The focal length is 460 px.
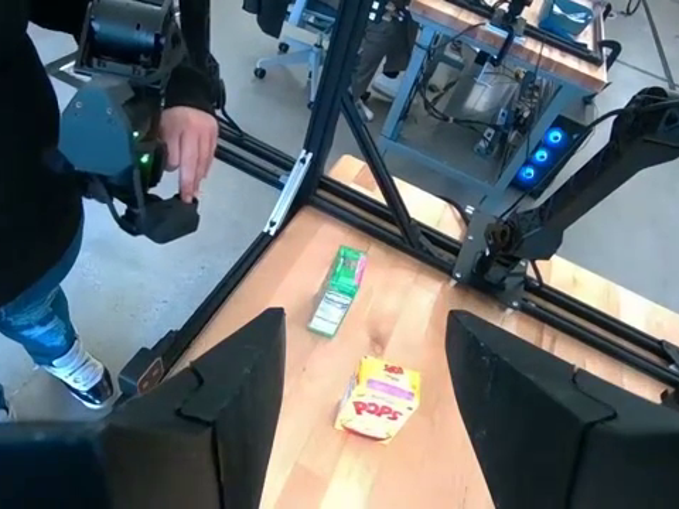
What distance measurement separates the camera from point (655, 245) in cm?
258.7

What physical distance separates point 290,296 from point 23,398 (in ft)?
3.508

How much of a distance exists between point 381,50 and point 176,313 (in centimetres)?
148.7

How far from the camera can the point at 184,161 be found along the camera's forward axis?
442 mm

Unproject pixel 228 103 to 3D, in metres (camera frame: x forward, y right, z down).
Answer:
(2.430, -0.596, -0.805)

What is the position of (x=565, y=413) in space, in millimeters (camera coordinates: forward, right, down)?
(63, 31, 22)

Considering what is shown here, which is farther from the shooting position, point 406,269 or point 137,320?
point 137,320

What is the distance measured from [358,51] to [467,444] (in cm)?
56.2

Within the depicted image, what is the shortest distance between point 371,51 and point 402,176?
1.964 ft

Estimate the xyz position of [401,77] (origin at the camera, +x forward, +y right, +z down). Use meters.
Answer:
(2.569, 0.342, -0.994)

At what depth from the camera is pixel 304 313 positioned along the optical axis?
0.693 meters

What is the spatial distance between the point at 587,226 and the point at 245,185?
1852 millimetres

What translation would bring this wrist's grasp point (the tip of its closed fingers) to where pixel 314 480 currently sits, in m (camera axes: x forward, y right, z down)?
(0.434, -0.038, 0.250)

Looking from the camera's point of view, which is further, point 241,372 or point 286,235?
point 286,235

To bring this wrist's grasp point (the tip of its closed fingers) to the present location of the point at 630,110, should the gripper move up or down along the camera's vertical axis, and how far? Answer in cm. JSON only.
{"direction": "up", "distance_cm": 17.8}

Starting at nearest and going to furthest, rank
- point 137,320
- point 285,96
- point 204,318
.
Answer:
point 204,318, point 137,320, point 285,96

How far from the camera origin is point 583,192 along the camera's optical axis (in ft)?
1.984

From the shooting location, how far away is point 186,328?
61.8 centimetres

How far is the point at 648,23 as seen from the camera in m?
5.348

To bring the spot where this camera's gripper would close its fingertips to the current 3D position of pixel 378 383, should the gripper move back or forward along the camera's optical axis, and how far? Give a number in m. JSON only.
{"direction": "forward", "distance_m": 0.398}

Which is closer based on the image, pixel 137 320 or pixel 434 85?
pixel 137 320

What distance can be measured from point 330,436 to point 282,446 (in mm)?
63

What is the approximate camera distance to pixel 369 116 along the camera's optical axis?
2549 mm

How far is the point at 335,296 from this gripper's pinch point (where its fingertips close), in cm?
49.3

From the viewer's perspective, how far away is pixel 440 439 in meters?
0.619

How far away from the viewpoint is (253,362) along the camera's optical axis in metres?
0.076

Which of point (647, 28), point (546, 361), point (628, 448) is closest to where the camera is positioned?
point (628, 448)
